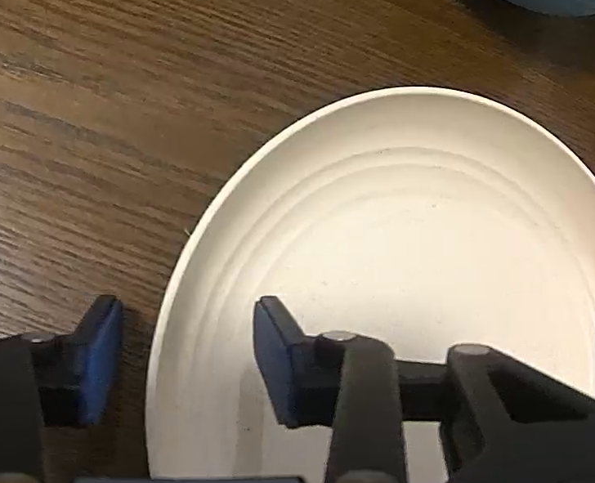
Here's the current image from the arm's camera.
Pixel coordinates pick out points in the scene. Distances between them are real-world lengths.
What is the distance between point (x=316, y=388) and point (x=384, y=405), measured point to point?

2.6 cm.

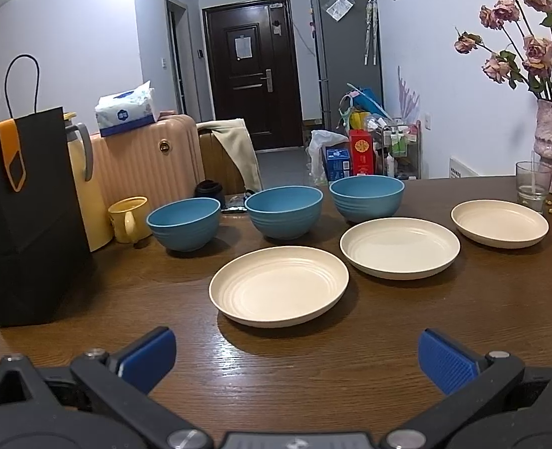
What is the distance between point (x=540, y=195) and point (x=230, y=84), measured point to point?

469.0 cm.

